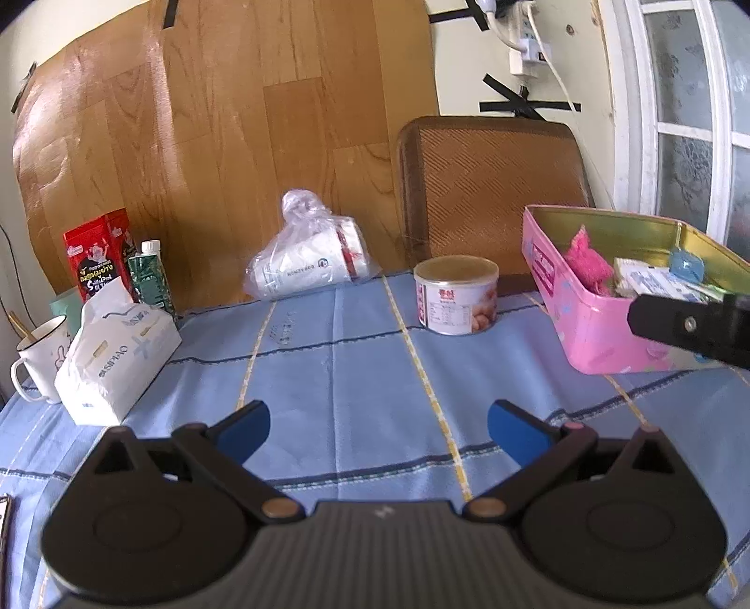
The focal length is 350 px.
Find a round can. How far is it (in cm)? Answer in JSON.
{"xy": [455, 295], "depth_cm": 31.2}
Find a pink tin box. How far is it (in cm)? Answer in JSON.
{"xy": [581, 328], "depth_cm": 24.4}
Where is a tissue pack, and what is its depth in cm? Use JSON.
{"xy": [117, 347], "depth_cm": 27.4}
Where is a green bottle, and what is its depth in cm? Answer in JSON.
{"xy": [150, 277], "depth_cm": 39.0}
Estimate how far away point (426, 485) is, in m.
0.19
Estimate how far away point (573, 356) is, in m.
0.26
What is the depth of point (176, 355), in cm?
35.3
